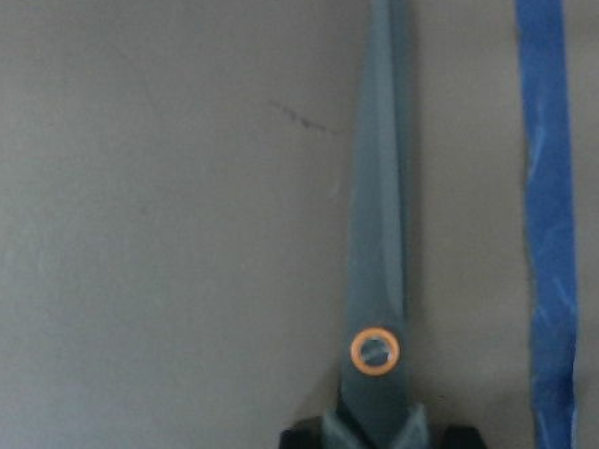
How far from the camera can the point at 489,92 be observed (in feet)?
0.455

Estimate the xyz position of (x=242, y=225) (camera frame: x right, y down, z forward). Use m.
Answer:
(-0.013, 0.000, 0.147)

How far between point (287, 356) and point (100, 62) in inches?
3.15

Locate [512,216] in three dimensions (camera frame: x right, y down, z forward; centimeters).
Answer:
(4.9, -0.2, 14.2)

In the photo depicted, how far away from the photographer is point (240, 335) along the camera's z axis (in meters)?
0.151

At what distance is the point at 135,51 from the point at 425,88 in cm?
6.5

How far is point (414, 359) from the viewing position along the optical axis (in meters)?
0.149

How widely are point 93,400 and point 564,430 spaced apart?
0.115 metres

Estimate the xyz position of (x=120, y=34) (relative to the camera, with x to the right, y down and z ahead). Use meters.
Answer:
(-0.040, -0.042, 0.144)

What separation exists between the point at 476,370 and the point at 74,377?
0.098 meters

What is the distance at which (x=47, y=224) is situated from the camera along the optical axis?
151 millimetres

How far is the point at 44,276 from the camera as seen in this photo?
15.3 cm

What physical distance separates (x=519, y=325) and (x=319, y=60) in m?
0.076

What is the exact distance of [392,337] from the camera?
5.56 inches

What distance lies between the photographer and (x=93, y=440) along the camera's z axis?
0.158 metres

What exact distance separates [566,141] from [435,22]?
0.129ft

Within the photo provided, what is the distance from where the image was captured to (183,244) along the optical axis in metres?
0.149

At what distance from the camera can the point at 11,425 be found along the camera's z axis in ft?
0.523
